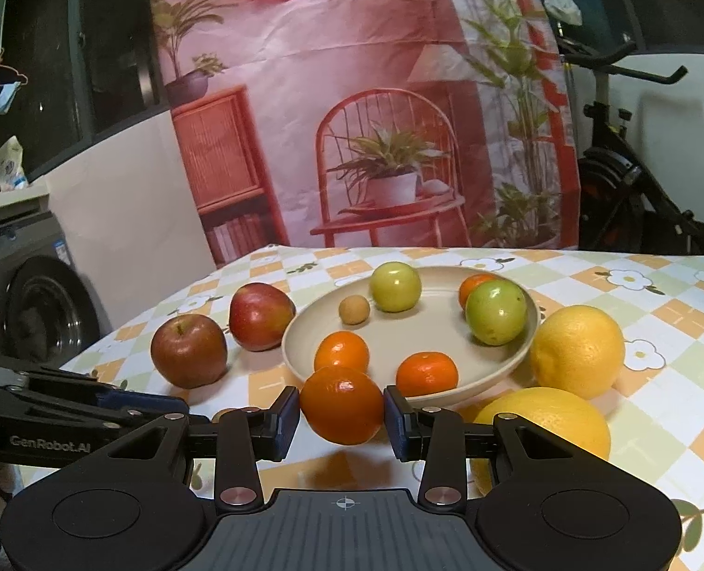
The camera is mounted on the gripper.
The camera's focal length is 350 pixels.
the spot at pixel (x=331, y=281) depth from viewpoint - 44.5 centimeters
closer one (the spot at pixel (x=413, y=479), the orange mandarin at (x=342, y=405)) - the orange mandarin at (x=342, y=405)
Distance (the orange mandarin at (x=342, y=405), the spot at pixel (x=331, y=281)) - 32.2 centimeters
farther item, the spot at pixel (x=352, y=397) vs the spot at pixel (x=77, y=294) - the spot at pixel (x=77, y=294)
est. distance the spot at pixel (x=413, y=479) to the spot at pixel (x=591, y=189) - 133.9 centimeters
depth to the spot at pixel (x=591, y=189) - 105.1 centimeters
lens-to-spot at pixel (x=134, y=150) distance - 100.6 centimeters
the spot at pixel (x=352, y=397) / the spot at pixel (x=308, y=387) distance - 1.9 centimeters
